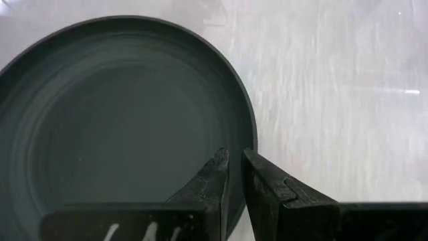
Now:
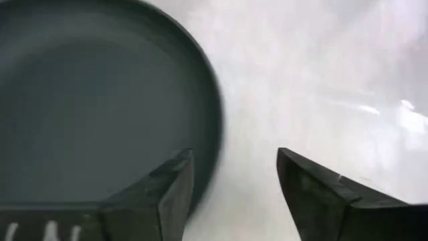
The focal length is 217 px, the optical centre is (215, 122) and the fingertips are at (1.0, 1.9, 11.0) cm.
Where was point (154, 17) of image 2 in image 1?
[176, 33]
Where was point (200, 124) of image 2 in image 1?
[230, 129]
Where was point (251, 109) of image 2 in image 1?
[280, 109]
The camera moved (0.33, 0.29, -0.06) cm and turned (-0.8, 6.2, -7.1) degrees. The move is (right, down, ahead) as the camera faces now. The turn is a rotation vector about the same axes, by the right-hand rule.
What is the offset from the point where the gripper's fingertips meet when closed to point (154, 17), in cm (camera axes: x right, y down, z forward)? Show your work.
Match in image 1: (176, 33)
Lens distortion: small
Corrected for the turn = (176, 33) rotated by (0.8, -6.2, 7.1) degrees = (163, 22)
Disparity in x = 163 − 154 = 9 px, too small to triangulate
Depth by eye ≈ 17.1 cm
Right of the camera = (x − centre x) × depth ÷ focal length = (154 − 215) × 17.1 ÷ 217 = -4.8 cm
Down from the camera = (y − centre y) × depth ÷ focal length = (17 − 122) × 17.1 ÷ 217 = -8.3 cm
From the fingertips = (right, down, depth) − fingertips = (-4.8, -8.3, 17.1) − (1.0, 1.9, 11.0) = (-5.8, -10.2, 6.1) cm
Would closing now pinch that exact spot? no
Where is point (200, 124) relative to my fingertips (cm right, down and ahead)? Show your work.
Match in image 1: (230, 129)
Lens distortion: small
Corrected for the turn = (230, 129) rotated by (0.8, -6.2, 7.1) degrees = (206, 126)
Disparity in x = 206 − 200 = 6 px, too small to triangulate
Depth by eye ≈ 16.0 cm
Right of the camera = (x − centre x) × depth ÷ focal length = (200 − 215) × 16.0 ÷ 217 = -1.1 cm
Down from the camera = (y − centre y) × depth ÷ focal length = (124 − 122) × 16.0 ÷ 217 = 0.1 cm
From the fingertips = (right, down, depth) − fingertips = (-1.1, 0.1, 16.0) − (1.0, 1.9, 11.0) = (-2.1, -1.8, 5.0) cm
Would closing now pinch that exact spot? no
